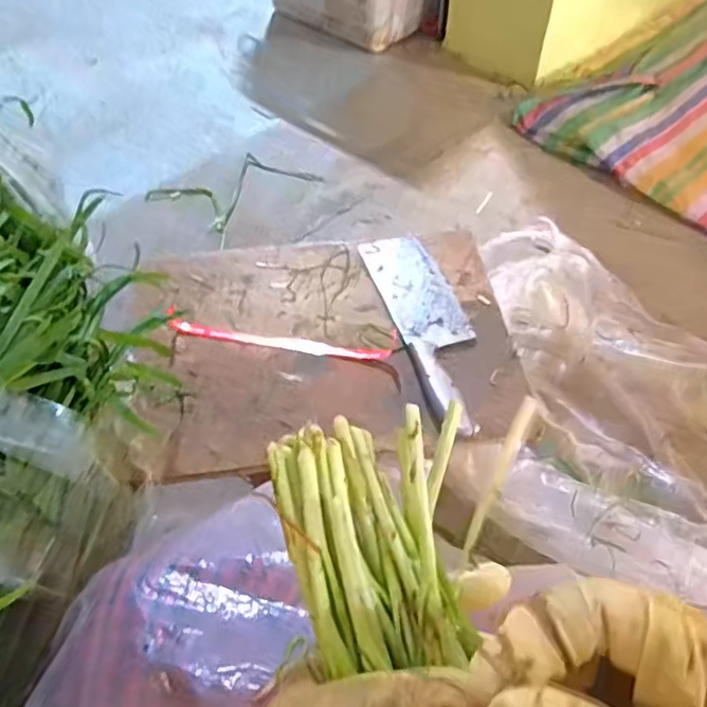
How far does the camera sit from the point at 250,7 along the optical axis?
1.734 metres

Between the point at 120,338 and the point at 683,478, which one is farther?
the point at 683,478

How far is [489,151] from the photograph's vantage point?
4.371 ft

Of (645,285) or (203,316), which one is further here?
(645,285)

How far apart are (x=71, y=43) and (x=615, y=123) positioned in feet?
4.692

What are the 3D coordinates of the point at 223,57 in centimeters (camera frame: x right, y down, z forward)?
(-33.2, -75.7, 158.4)

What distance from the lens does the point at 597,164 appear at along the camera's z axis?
1285 millimetres

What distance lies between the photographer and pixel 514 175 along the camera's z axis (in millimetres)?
1285

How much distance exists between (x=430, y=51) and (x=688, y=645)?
1644mm

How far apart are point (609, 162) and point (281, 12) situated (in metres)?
0.971

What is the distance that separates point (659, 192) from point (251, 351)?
3.101 ft

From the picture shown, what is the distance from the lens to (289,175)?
4.207 ft

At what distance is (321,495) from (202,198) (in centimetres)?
109.7

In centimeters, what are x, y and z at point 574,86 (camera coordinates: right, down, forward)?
(51.6, -62.5, 144.8)

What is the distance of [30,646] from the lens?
1.334 ft

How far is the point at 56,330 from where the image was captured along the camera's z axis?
16.55 inches

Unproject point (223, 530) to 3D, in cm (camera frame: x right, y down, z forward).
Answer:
(-8.8, 12.0, 42.0)

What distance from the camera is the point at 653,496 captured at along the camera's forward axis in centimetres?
81.7

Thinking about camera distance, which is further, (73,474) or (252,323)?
(252,323)

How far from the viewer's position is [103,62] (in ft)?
5.323

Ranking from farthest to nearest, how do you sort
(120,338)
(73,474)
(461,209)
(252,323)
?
1. (461,209)
2. (252,323)
3. (120,338)
4. (73,474)

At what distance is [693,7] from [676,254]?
1012mm

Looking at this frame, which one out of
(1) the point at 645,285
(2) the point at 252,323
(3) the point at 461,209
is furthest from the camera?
(3) the point at 461,209
